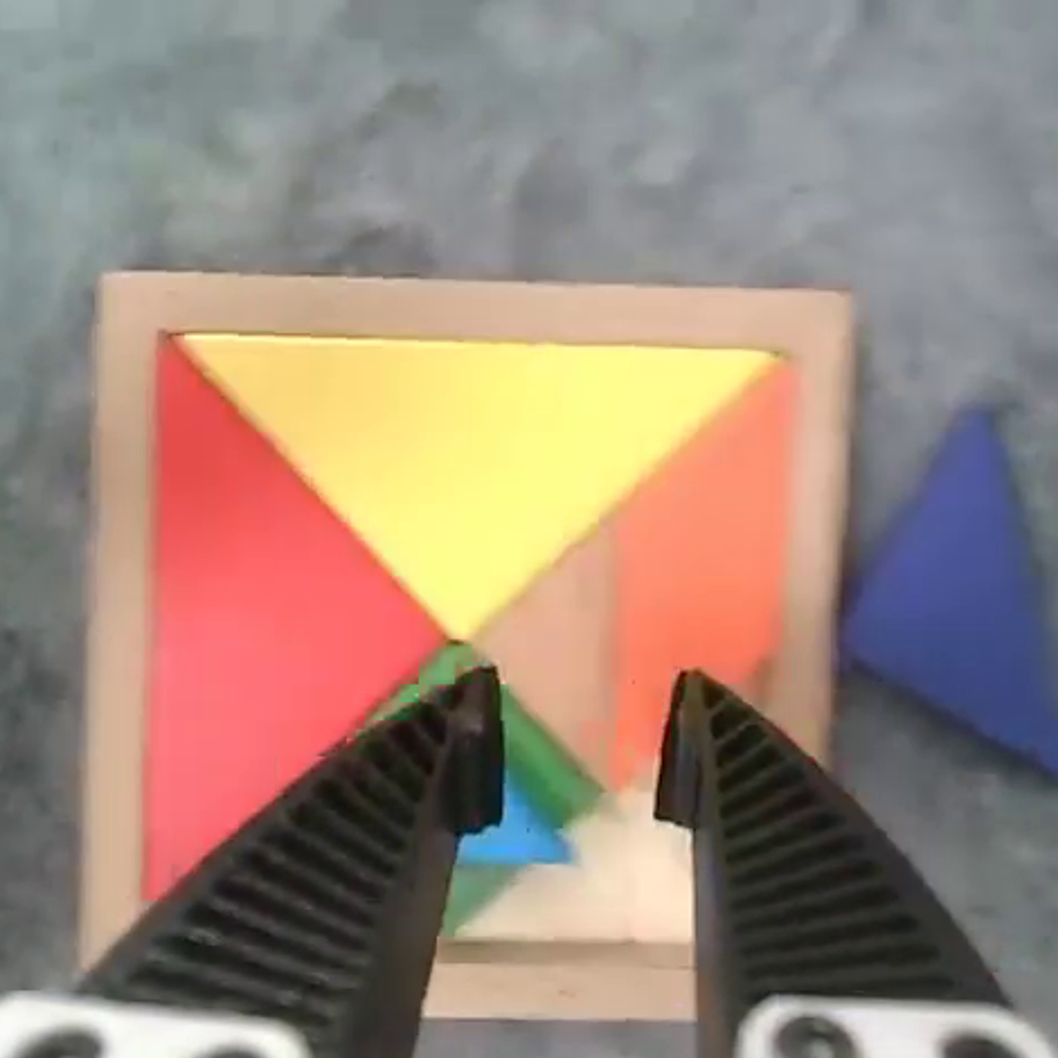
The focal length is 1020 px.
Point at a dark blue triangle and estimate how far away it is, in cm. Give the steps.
Pixel: (960, 595)
Endpoints: (839, 638), (1043, 590)
Size in the image = √((1043 - 839)² + (638 - 590)²) = 210 px
True size ≈ 3.4 cm
Distance = focal length × true size / size in the image = 1020 × 3.4 / 210 = 16.5 cm
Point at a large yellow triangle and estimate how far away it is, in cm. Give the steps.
Pixel: (460, 437)
Endpoints: (469, 634), (478, 343)
Size in the image = √((478 - 469)² + (634 - 343)²) = 291 px
True size ≈ 4.8 cm
Distance = focal length × true size / size in the image = 1020 × 4.8 / 291 = 16.8 cm
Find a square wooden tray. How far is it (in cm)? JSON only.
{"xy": [827, 516], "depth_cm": 16.5}
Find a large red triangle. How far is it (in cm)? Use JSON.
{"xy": [262, 620], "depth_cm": 16.9}
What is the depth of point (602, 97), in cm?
17.3
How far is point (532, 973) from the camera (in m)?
0.17
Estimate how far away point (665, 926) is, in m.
0.17
